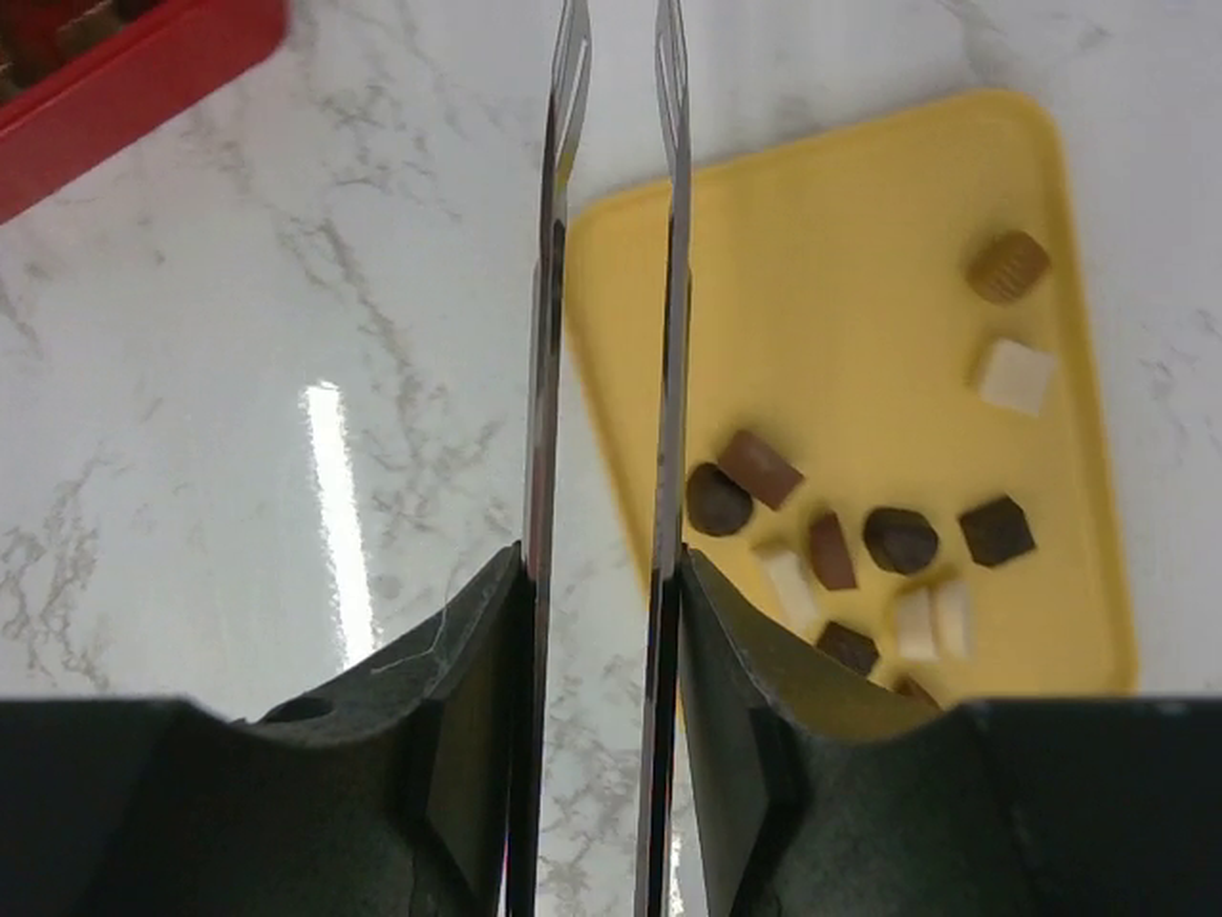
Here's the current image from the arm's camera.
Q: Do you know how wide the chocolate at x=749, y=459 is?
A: 0.021 meters.
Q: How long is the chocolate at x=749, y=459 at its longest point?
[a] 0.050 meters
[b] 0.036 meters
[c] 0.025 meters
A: b
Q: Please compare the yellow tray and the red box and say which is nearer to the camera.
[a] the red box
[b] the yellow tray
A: a
